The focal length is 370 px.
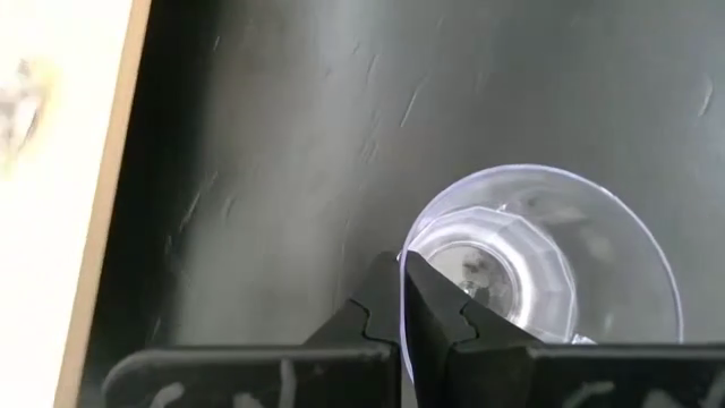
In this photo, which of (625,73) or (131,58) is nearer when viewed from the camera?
(131,58)

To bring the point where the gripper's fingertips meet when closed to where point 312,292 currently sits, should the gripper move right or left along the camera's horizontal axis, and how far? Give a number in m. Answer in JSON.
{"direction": "left", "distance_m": 0.033}

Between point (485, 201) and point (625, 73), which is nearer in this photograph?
point (485, 201)

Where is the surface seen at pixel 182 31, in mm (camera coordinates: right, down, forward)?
(-85, -82, 169)

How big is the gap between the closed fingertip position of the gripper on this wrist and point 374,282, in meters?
0.03

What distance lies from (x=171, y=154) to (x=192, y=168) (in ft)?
0.04

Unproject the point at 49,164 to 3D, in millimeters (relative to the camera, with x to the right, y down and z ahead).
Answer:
(-111, -15, 128)

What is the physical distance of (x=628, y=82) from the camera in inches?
6.88

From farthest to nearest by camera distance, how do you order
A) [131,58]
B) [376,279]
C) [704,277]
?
[704,277] > [131,58] > [376,279]

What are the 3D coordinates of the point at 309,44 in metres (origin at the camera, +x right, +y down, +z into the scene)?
(-0.026, -0.076, 0.171)

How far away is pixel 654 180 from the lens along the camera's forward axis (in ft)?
0.56

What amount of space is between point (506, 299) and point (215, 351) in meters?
0.13

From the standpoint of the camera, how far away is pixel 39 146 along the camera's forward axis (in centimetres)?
12.8

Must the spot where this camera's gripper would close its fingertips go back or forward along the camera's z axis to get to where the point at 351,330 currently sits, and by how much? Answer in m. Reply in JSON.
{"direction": "back", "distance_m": 0.048}

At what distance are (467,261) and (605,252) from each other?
0.05 meters

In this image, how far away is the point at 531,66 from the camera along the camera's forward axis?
17.4cm

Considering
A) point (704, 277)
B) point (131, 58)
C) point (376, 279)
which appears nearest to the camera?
point (376, 279)

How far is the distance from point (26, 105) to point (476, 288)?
16.9cm

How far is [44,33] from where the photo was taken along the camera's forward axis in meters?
0.12

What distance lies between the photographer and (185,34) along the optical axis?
6.65 inches

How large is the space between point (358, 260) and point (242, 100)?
0.295 feet

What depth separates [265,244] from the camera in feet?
0.53

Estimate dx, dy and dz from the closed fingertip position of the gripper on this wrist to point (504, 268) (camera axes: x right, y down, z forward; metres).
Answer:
(0.045, 0.004, 0.035)

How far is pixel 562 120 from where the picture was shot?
17.3 centimetres

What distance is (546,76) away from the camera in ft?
0.57

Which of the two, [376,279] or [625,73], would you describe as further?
[625,73]

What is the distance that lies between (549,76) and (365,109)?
0.09 metres
